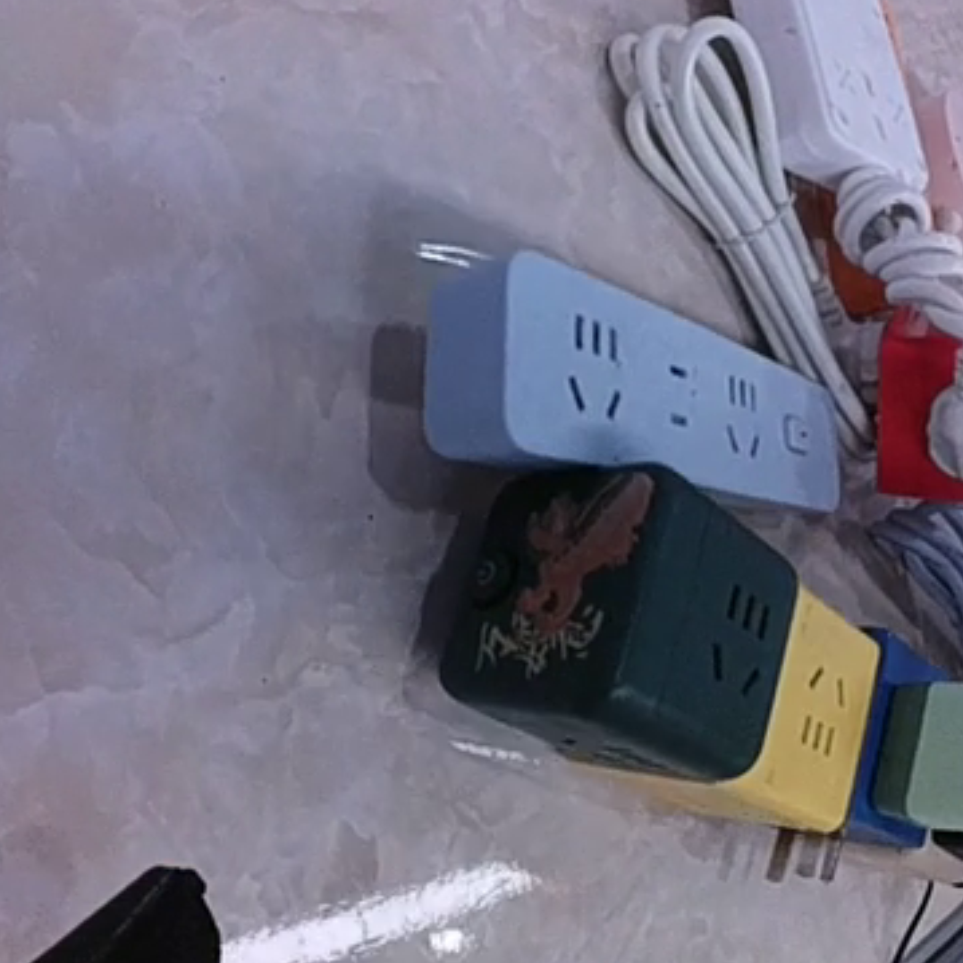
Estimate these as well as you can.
Operator: The yellow block at (798, 784) sits toward which compass direction, east or west, if this photo was taken with the camera level and looking south?
[1] west
[2] east
Robot: [1]
Operator: From the camera's view, does putting your hand on the left side of the yellow block at (798, 784) and pushing move the yellow block at (798, 784) toward the pale blue power strip at (553, 368)?
[1] yes
[2] no
Robot: [2]
